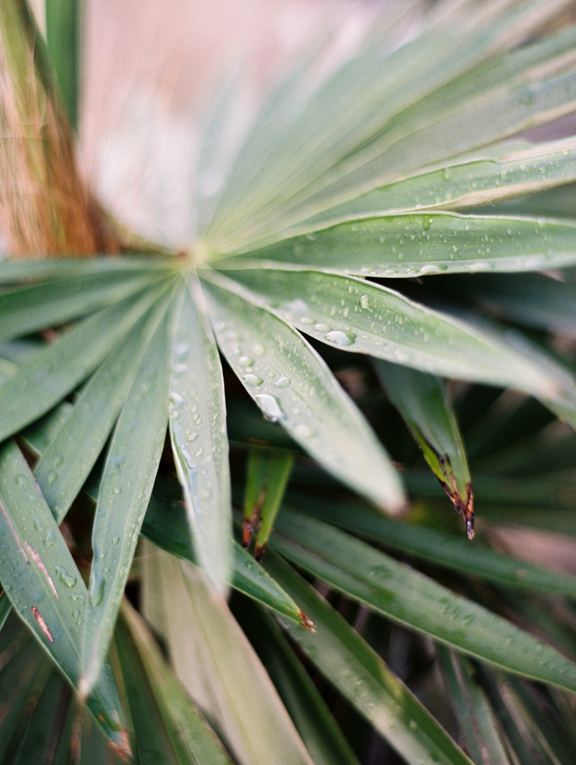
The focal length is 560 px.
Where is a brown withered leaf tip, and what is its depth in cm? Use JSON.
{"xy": [462, 504], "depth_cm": 25.3}
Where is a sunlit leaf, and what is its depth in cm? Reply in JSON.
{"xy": [299, 392], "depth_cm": 22.2}
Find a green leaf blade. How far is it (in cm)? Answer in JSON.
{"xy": [125, 494], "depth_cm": 23.9}
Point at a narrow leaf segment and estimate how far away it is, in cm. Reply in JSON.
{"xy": [432, 430], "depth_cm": 27.9}
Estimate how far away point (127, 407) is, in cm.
26.7
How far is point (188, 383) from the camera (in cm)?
25.5
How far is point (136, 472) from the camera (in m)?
0.244
